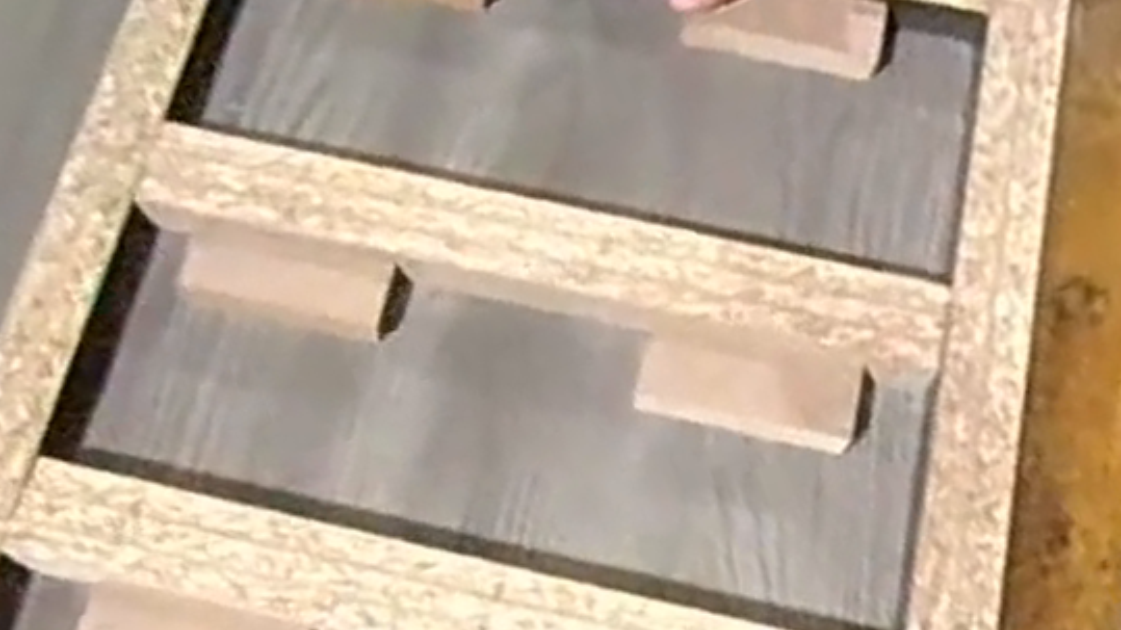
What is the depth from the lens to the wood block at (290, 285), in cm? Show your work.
Opposite edges: (184, 256), (393, 303)
Actual span parallel to the image plane ~ 8.3 cm
Span in the image = sqrt((393 - 184)**2 + (303 - 256)**2) = 214 px
Focal length ~ 1450 px
Distance from the camera = focal length * actual span / span in the image = 1450 * 8.3 / 214 = 56.2 cm
